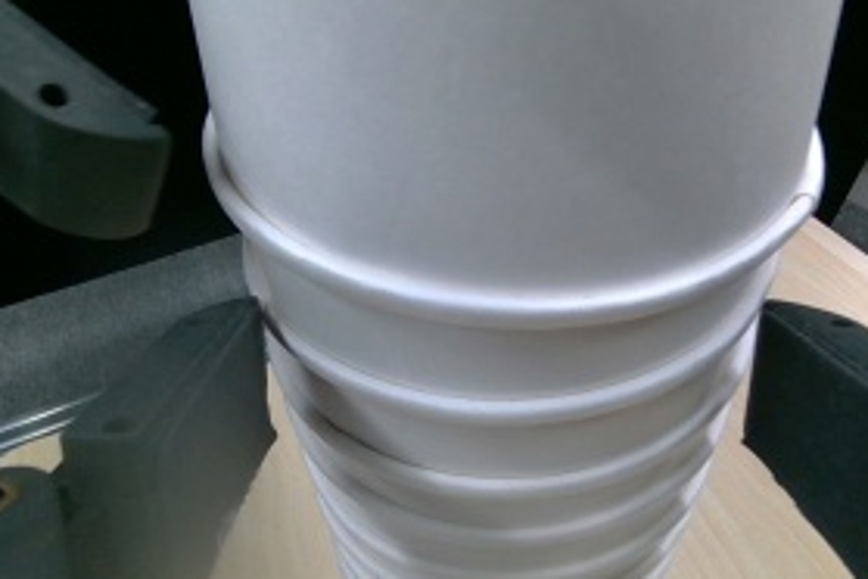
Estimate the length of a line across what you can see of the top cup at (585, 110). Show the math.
Physical size ≈ 6.3 cm
Edges: (213, 110), (813, 110)
Apparent size = 813 − 213 = 600 px
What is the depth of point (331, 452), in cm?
9.6
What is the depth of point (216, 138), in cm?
8.1
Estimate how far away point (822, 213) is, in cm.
122.1
